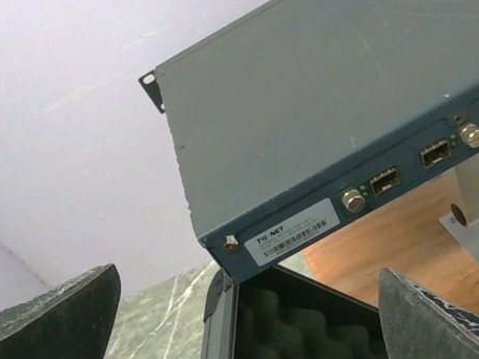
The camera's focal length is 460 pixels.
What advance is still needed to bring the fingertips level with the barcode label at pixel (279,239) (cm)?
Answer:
6.5
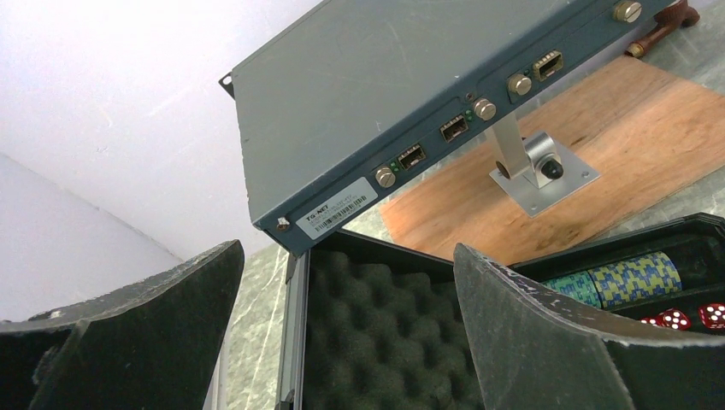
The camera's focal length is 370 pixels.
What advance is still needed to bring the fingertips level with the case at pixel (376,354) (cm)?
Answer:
1.7
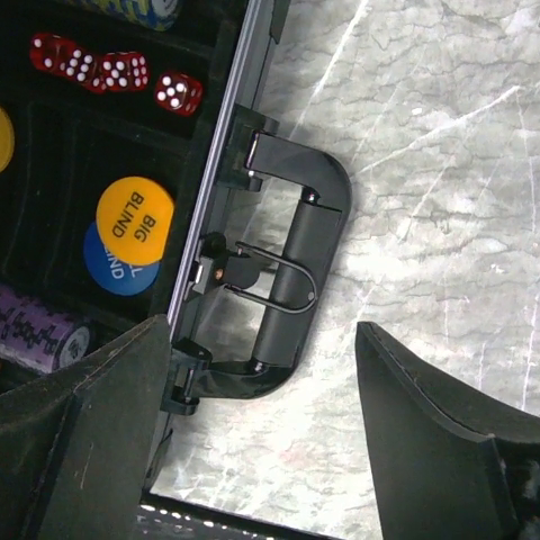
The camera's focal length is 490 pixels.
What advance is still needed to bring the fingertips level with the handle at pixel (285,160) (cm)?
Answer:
10.2
